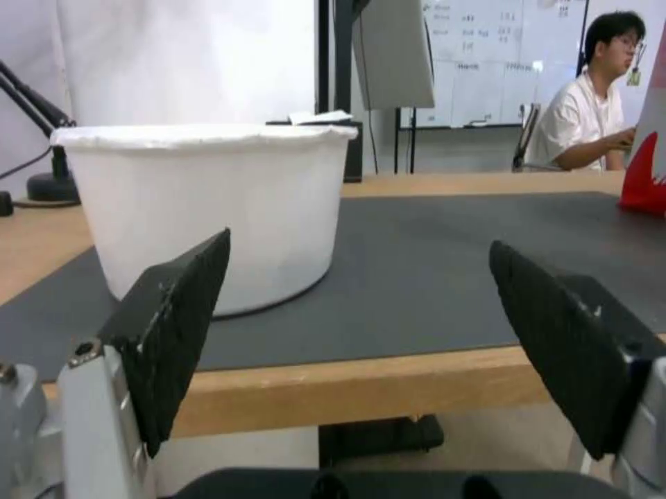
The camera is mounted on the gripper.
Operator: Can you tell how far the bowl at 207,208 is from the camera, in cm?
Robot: Roughly 21.5 centimeters.
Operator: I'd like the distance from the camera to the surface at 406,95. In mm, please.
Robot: Roughly 1862 millimeters.
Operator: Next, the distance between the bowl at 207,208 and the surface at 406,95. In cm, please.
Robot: Roughly 182.9 centimeters.
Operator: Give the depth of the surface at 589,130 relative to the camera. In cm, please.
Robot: Roughly 190.5 centimeters.
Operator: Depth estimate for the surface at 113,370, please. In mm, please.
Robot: Roughly 72 millimeters.
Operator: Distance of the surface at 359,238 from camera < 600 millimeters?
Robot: Yep.
